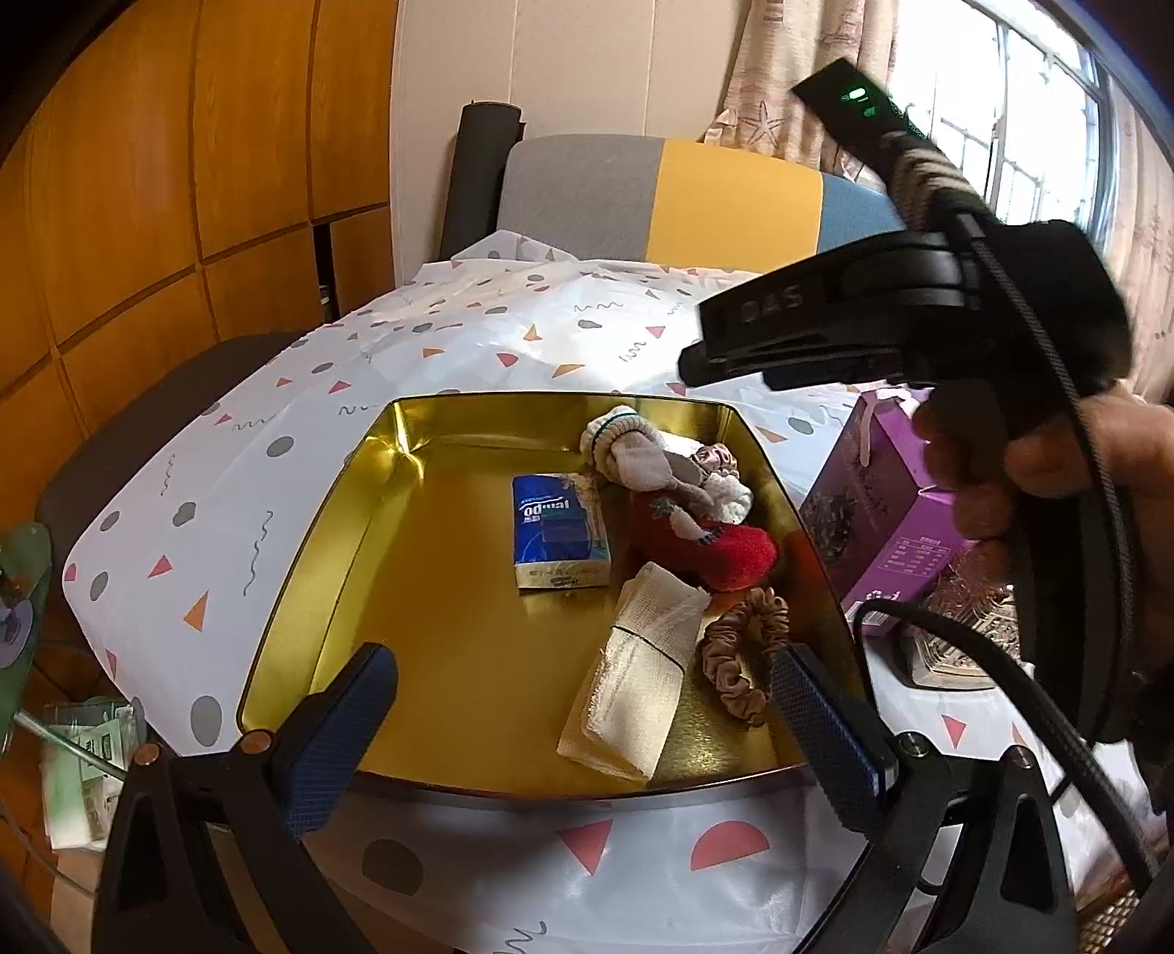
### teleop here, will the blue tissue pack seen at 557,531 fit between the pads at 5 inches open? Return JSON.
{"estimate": true}

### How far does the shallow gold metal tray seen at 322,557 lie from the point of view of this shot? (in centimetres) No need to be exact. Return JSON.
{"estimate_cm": 23}

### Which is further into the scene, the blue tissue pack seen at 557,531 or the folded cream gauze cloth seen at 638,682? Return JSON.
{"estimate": "blue tissue pack"}

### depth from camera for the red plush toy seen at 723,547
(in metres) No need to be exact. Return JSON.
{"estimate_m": 0.25}

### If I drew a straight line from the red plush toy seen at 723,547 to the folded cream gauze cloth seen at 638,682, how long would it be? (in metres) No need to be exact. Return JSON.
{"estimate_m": 0.10}

